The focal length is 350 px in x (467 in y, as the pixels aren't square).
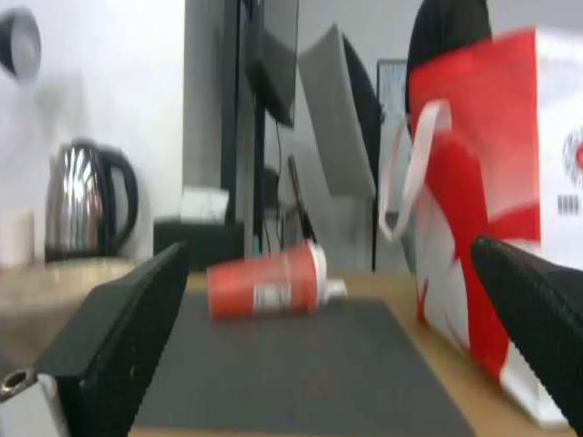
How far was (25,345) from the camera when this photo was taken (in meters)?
0.361

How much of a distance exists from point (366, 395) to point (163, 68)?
836 mm

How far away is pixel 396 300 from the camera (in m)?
0.695

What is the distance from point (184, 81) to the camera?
3.090 feet

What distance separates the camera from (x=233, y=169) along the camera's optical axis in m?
1.066

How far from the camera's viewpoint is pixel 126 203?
97.6 cm

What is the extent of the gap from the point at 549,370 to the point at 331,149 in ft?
6.608

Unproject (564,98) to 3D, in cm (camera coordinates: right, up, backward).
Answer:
(25.8, 8.5, -31.7)

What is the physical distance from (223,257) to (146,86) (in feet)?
1.377

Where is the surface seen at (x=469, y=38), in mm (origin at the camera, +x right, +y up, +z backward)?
(553, 419, -1050)

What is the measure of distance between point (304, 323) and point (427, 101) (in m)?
0.310

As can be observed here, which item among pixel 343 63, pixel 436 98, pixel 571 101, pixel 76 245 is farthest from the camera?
pixel 343 63

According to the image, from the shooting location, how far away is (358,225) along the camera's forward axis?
133.34 inches

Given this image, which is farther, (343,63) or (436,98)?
(343,63)

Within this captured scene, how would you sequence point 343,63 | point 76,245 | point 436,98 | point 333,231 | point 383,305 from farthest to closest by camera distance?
point 333,231 → point 343,63 → point 76,245 → point 383,305 → point 436,98

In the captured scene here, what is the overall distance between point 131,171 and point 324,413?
0.760 meters

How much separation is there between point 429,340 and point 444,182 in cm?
19.9

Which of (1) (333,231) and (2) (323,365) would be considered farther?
(1) (333,231)

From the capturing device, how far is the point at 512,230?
0.331 m

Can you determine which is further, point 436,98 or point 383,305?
point 383,305

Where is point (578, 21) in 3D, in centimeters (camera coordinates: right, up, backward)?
(244.5, 125.9, -283.8)

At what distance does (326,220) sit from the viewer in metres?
3.448

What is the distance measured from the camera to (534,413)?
0.317m
